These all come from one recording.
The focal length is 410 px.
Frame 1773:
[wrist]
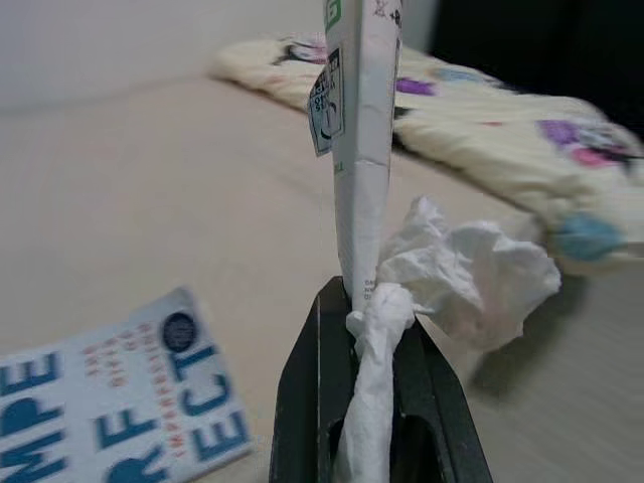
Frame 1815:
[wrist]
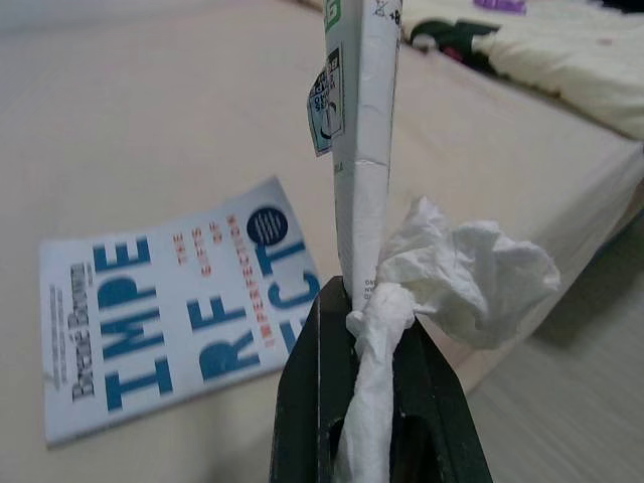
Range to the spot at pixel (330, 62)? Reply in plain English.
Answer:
Its depth is about 10.0 centimetres.
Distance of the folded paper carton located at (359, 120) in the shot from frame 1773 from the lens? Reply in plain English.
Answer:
It's 8.6 centimetres away.
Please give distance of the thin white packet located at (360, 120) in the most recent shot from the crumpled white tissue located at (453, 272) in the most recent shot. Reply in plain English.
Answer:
approx 3.7 centimetres
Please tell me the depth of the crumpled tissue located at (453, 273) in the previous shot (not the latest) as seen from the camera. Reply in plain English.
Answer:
Close to 8.7 centimetres.
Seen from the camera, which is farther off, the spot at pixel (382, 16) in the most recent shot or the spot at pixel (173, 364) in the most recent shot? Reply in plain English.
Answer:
The spot at pixel (173, 364) in the most recent shot, it's more distant.
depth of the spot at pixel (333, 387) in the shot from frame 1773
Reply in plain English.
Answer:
It's 6.5 centimetres away.
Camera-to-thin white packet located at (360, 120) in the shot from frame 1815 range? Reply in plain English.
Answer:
About 8.7 centimetres from the camera.
